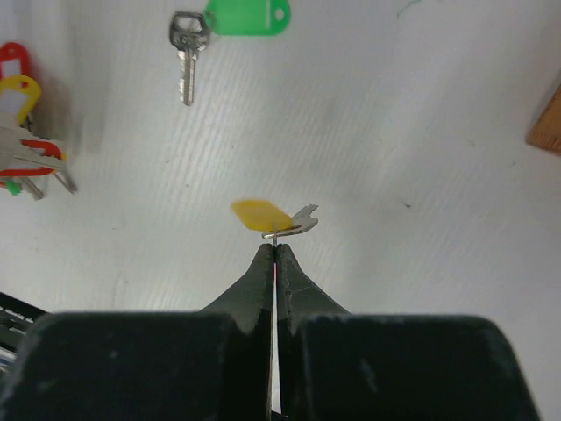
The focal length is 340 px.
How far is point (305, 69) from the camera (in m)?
0.20
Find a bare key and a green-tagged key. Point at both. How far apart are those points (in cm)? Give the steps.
Bare key: pixel (189, 32), depth ≈ 19.9 cm
Green-tagged key: pixel (250, 17), depth ≈ 19.0 cm
Offset across the image ≈ 3.6 cm
Depth offset = 19.9 − 19.0 = 0.9 cm
Distance = √(offset across the image² + depth offset²) = √(3.6² + 0.9²) = 3.7 cm
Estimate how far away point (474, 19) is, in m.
0.17
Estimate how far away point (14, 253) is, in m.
0.28
